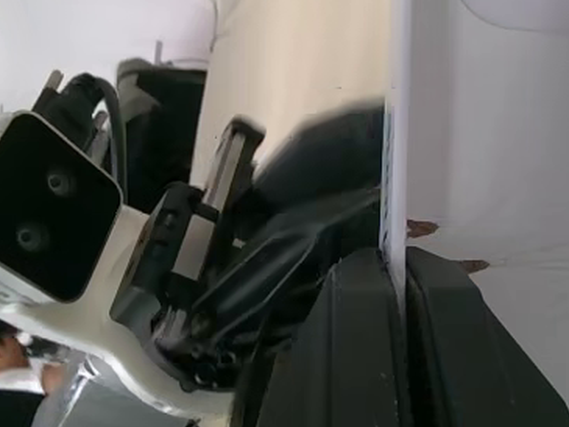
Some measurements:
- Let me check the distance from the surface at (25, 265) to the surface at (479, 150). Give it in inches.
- approximately 4.5 inches
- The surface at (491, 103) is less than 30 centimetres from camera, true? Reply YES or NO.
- YES
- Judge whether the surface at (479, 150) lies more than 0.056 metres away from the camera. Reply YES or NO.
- YES
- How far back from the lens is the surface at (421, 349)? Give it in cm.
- approximately 6.8 centimetres
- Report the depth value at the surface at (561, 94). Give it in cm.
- approximately 11.6 centimetres
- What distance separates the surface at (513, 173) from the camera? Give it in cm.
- approximately 11.3 centimetres
